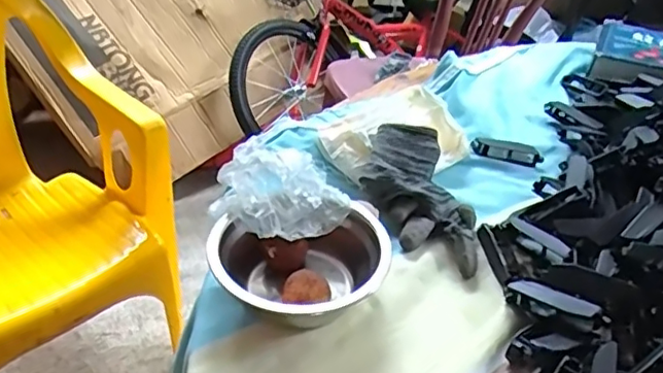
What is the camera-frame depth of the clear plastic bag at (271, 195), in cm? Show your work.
Edges: (218, 171), (348, 215)
Real span across the line of sight ≈ 11.0 cm
Span in pixels = √((348 - 218)² + (215 - 171)²) = 137 px
Focal length ≈ 610 px
Depth = focal length × real span / span in pixels = 610 × 11.0 / 137 = 49.0 cm
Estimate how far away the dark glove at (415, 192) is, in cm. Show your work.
Edges: (391, 123), (465, 279)
Real span across the line of sight ≈ 15.7 cm
Span in pixels = √((465 - 391)² + (279 - 123)²) = 173 px
Depth = focal length × real span / span in pixels = 610 × 15.7 / 173 = 55.4 cm
